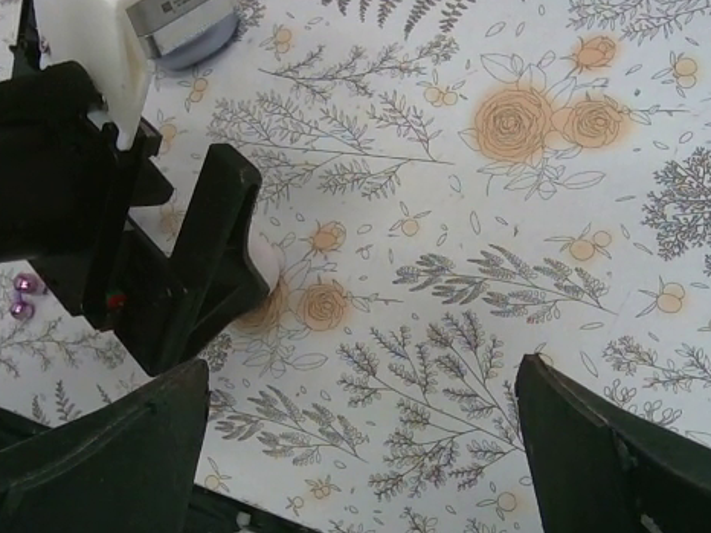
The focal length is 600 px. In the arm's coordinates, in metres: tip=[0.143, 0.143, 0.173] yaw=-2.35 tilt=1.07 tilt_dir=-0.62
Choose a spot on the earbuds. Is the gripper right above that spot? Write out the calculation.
Earbuds: at (25, 287)
Where the gripper would land: (456, 391)
Error right in the image ≈ -0.268 m
Error up in the image ≈ 0.065 m
Image right, in the arm's axes = (cos(yaw), sin(yaw)) = (cos(-2.35), sin(-2.35)) = (-0.703, -0.711)
Image up, in the arm's axes = (-sin(yaw), cos(yaw)) = (0.711, -0.703)
Move = error right × image right + error up × image up = -0.268 × (-0.703, -0.711) + 0.065 × (0.711, -0.703) = (0.235, 0.145) m
New position = tip + move = (0.143, 0.143) + (0.235, 0.145) = (0.378, 0.288) m
Distance to move = √(0.235² + 0.145²) = 0.276 m
Lined up (within 0.02 m)? 0.276 ≥ 0.02, so no
